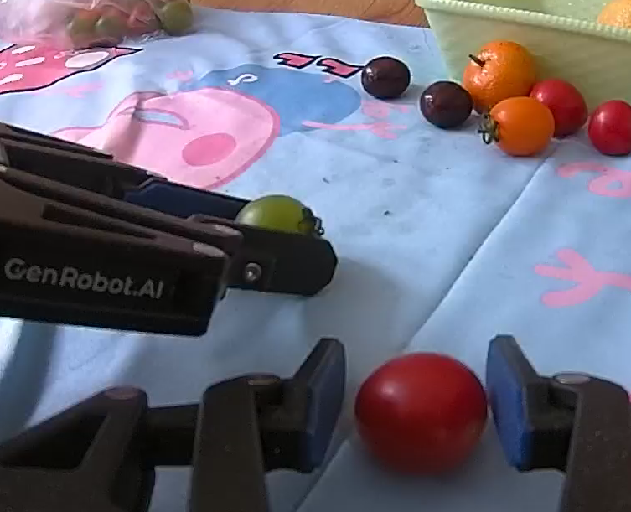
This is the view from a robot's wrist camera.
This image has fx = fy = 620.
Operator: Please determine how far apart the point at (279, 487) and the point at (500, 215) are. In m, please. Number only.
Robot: 0.139
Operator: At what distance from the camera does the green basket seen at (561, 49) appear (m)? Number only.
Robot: 0.290
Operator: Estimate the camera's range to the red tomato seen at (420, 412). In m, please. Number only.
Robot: 0.119
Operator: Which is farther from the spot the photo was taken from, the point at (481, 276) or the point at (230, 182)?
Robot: point at (230, 182)
